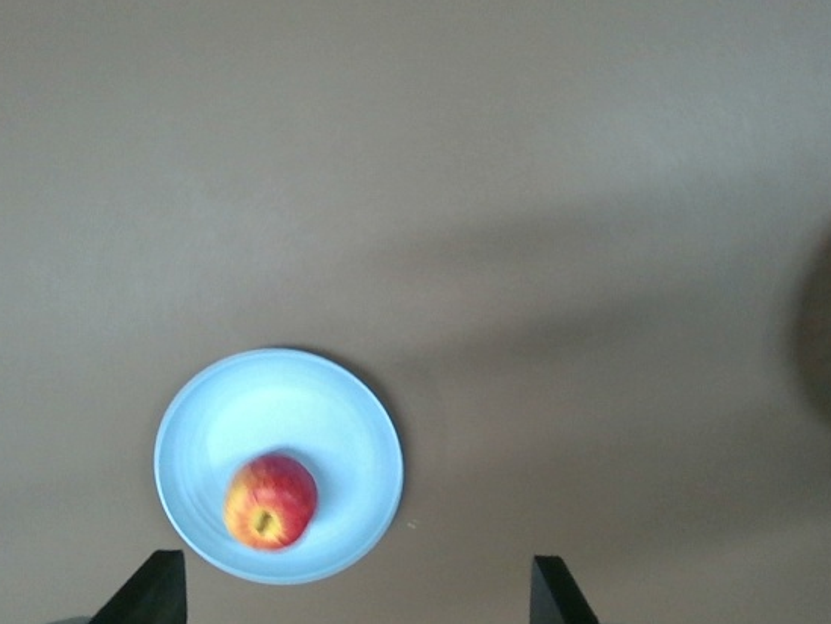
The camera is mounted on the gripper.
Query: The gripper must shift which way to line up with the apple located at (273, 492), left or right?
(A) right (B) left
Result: (B) left
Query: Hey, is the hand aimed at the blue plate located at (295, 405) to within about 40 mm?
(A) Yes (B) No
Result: (B) No
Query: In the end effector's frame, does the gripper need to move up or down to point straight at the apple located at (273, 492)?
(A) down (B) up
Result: (A) down
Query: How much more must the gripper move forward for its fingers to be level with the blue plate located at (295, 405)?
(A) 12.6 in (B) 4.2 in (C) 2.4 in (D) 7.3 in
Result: (A) 12.6 in
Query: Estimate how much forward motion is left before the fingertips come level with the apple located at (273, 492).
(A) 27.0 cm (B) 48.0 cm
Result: (A) 27.0 cm
